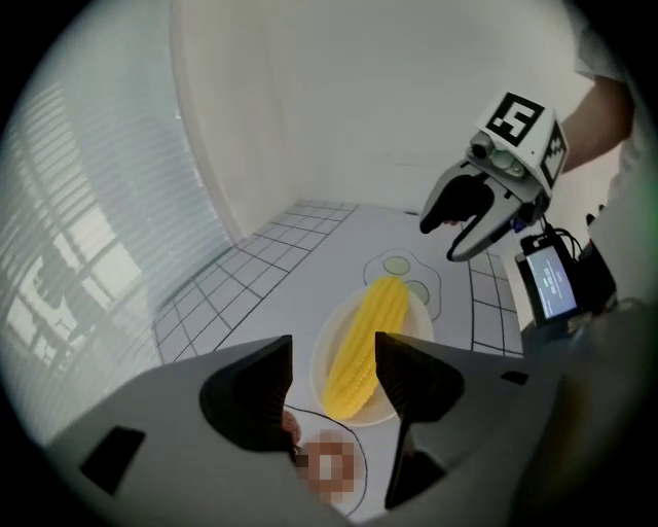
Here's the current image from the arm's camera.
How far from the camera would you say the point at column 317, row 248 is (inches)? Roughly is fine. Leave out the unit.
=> 13
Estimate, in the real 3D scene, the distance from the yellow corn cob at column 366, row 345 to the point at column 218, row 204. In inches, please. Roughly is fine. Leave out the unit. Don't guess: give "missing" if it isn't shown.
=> 17
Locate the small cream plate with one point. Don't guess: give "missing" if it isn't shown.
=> column 410, row 327
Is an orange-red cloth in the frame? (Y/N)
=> N
